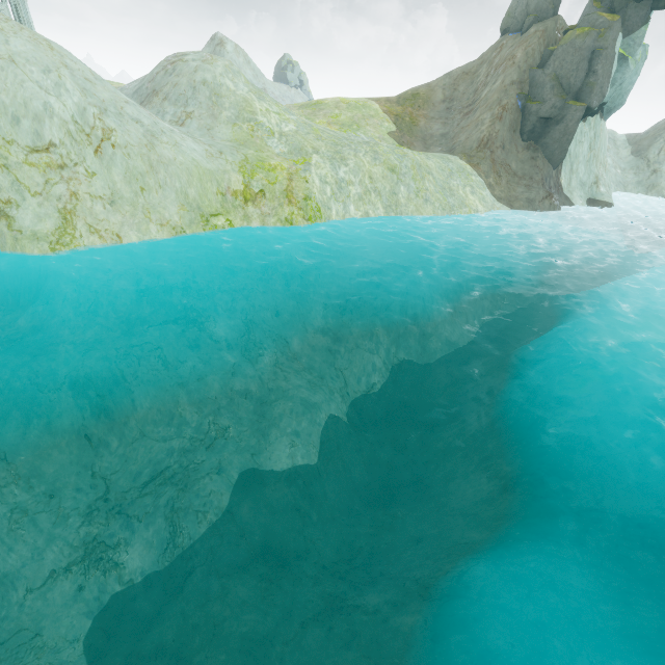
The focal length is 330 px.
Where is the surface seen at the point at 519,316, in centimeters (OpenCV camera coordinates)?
(1372, -118, 2445)

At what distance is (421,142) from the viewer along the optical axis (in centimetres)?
3397

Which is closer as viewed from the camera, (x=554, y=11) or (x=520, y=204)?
(x=520, y=204)

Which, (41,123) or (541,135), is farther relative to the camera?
(541,135)

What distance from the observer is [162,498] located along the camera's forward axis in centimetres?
1144

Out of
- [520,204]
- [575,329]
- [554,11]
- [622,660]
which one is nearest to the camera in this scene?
[622,660]

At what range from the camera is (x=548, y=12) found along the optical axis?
105 feet

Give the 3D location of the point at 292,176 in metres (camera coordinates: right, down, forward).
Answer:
(-2.45, -9.56, 20.33)

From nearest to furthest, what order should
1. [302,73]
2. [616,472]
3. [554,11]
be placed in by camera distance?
[616,472] → [554,11] → [302,73]

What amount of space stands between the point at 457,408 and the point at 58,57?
2484 centimetres

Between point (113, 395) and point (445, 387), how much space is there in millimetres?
16129

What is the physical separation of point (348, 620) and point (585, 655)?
19.0ft

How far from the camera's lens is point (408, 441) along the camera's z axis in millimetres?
17156

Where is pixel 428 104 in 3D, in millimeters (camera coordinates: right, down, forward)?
(10641, -25251, 36812)

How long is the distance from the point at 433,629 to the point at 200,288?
1425 centimetres

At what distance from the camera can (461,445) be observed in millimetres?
14859

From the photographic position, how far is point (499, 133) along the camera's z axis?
3095cm

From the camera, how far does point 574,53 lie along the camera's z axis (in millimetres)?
27453

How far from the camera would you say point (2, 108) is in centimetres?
1311

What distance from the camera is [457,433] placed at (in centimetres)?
1537

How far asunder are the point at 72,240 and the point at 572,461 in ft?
66.9

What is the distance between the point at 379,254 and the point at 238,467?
15.2 meters
